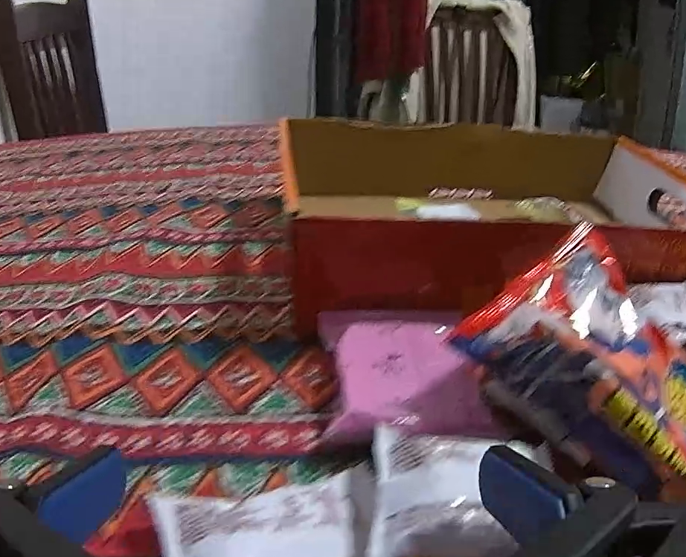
Camera distance of the point at x=143, y=198? Round it. -> 47 cm.
Camera distance of the point at x=30, y=555? Round it. -> 6 cm.
Camera distance of the point at x=40, y=321? Round it. -> 29 cm.
Camera distance of the point at x=214, y=503? Round it. -> 17 cm.
Camera distance of the point at x=534, y=210? Round it. -> 43 cm.
